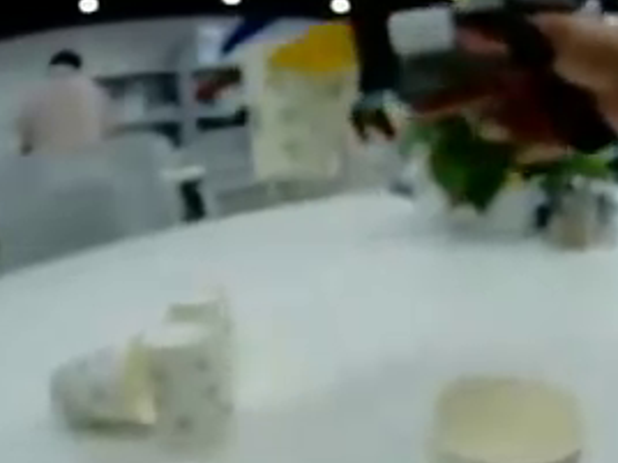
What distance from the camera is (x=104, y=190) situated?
44.63 inches

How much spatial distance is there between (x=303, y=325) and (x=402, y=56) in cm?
35.8

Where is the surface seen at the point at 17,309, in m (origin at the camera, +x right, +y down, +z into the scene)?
(-0.483, 0.103, 0.705)

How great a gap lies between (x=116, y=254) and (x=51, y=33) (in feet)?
15.324

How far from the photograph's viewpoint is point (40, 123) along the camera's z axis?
6.942 ft

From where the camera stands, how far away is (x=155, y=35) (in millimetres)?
5013

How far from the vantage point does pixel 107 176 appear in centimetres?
114.1

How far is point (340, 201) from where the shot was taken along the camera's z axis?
4.610 ft

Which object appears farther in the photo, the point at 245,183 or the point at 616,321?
the point at 245,183

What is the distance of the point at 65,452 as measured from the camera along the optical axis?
1.064ft

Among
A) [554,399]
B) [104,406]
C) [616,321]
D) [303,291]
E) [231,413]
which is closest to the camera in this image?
[554,399]

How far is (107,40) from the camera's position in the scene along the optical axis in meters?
4.734

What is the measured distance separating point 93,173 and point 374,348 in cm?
91.9

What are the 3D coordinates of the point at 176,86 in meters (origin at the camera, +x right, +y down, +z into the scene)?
(-1.439, -1.664, 5.178)

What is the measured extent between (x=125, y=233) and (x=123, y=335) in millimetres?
652

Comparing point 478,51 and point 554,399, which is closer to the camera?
point 554,399

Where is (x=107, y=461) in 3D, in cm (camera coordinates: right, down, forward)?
(-15.3, 16.3, 31.3)

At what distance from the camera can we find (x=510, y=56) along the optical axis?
249 millimetres

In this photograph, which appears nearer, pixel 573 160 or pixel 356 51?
pixel 356 51

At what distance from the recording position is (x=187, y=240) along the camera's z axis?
1046mm

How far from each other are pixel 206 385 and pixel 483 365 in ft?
0.833

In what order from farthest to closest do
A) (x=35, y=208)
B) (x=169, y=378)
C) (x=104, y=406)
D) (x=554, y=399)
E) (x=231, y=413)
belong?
(x=35, y=208) → (x=231, y=413) → (x=104, y=406) → (x=169, y=378) → (x=554, y=399)

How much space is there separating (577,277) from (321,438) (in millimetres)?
516
